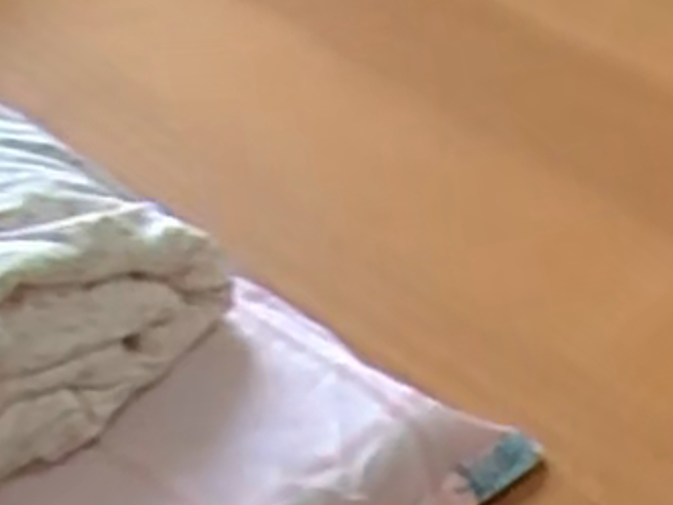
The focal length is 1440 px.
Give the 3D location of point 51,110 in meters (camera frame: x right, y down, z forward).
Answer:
(-0.312, -0.155, 1.571)

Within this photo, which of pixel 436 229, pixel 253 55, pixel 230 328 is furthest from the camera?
pixel 253 55

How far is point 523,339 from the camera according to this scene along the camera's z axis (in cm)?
115.9

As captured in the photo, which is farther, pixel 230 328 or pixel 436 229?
pixel 436 229

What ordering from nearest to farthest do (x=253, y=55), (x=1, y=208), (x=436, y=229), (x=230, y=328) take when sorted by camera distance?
(x=1, y=208) < (x=230, y=328) < (x=436, y=229) < (x=253, y=55)

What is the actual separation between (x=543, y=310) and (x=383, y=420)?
240mm

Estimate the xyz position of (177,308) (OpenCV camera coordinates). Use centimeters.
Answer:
(-11.2, 3.9, 100.7)

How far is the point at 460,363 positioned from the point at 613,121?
0.492 m

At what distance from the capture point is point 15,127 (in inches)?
41.18

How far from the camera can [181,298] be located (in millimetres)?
1013

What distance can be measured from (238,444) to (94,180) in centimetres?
22.0

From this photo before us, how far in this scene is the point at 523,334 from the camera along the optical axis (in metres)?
1.165

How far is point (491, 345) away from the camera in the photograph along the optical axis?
1.156 metres

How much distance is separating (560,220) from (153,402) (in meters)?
0.488

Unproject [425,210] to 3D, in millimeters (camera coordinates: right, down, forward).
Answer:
(87, -40, 1430)

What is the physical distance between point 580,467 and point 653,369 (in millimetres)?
130

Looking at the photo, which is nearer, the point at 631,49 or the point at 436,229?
the point at 436,229

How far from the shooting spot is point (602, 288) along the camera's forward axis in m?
1.206

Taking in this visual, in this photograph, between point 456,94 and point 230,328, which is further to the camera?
point 456,94

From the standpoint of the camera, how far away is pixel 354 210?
4.761 feet

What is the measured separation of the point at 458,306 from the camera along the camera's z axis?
3.913ft

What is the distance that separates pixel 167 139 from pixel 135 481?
656 millimetres

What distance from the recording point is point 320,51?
1.585 metres
